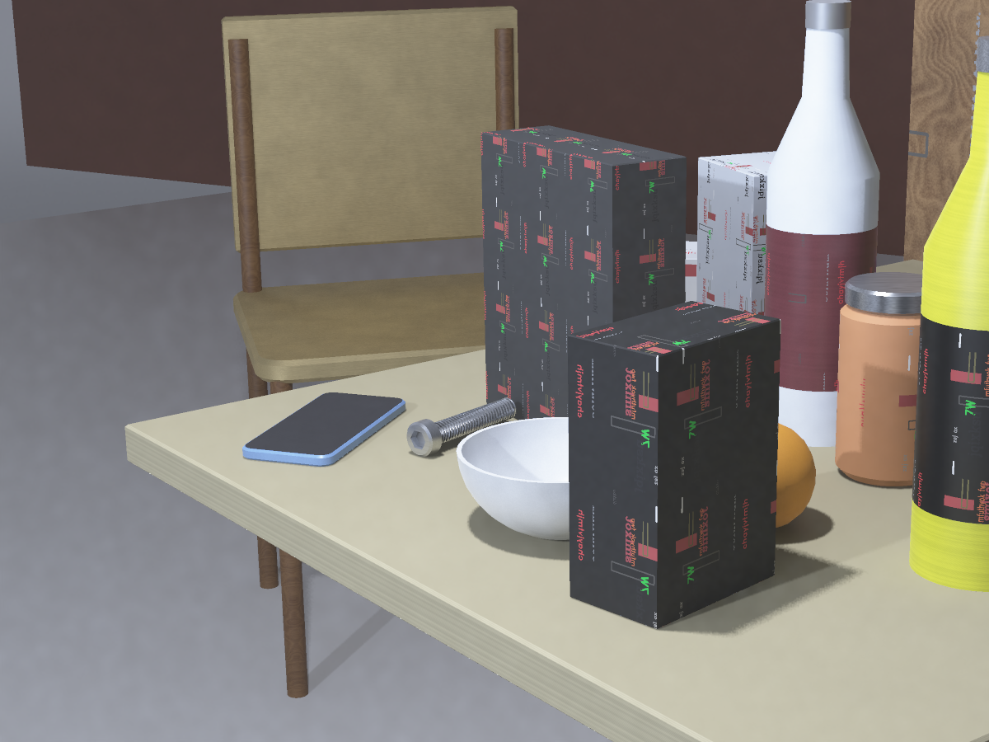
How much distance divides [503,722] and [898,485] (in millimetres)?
1213

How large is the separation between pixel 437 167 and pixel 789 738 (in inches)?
73.24

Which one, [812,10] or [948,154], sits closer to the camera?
[812,10]

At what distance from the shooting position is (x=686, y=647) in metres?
0.946

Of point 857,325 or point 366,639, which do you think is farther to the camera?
point 366,639

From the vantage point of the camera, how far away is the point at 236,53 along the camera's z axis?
8.258 ft

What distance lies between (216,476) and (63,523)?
188.0 centimetres

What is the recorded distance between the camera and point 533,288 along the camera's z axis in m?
1.280

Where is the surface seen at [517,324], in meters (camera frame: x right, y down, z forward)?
(0.017, -0.034, 1.308)

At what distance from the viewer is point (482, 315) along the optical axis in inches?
96.72

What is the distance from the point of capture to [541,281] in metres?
1.268

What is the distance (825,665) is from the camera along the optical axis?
922 mm

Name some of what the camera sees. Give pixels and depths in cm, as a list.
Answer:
- box (571, 251): 122.6 cm

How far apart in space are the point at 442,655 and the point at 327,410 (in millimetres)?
1221

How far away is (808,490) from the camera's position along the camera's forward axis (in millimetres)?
1085

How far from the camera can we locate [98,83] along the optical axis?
630.5 cm

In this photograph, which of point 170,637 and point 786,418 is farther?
point 170,637

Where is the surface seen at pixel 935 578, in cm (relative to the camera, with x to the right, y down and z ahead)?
(24.9, 11.7, 102.1)
